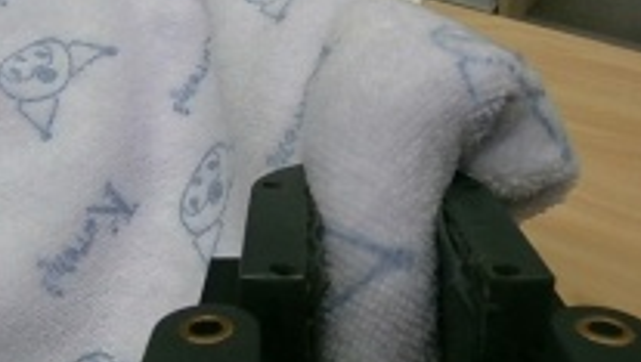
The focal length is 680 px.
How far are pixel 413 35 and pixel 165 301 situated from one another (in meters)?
0.070

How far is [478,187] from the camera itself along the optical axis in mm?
95

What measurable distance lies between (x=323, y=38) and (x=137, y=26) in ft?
0.208

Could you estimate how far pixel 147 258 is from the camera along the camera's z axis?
0.136 meters

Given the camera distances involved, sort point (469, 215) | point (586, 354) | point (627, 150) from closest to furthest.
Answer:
point (586, 354), point (469, 215), point (627, 150)

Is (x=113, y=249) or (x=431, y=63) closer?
(x=431, y=63)

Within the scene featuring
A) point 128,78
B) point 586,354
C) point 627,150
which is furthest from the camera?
point 627,150

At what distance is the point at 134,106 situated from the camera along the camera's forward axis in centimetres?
15.4

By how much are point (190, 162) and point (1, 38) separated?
6.2 cm

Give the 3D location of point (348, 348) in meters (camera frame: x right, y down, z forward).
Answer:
(0.003, 0.021, 0.085)

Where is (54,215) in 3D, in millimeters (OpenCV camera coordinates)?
(-55, 7, 137)

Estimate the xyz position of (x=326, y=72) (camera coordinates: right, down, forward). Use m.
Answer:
(0.001, -0.017, 0.103)

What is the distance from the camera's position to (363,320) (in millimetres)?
85

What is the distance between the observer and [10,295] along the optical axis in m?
0.127

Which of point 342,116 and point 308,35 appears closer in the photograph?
point 342,116

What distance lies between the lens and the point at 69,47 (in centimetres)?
16.1

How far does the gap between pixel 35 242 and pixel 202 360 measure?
0.084 metres

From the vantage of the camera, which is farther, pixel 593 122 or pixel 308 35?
pixel 593 122

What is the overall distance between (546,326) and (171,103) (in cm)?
10.4

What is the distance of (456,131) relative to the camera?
0.297 feet

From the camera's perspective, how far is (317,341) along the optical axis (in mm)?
85

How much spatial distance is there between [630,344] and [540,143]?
0.037 metres

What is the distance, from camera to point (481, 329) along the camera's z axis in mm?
75
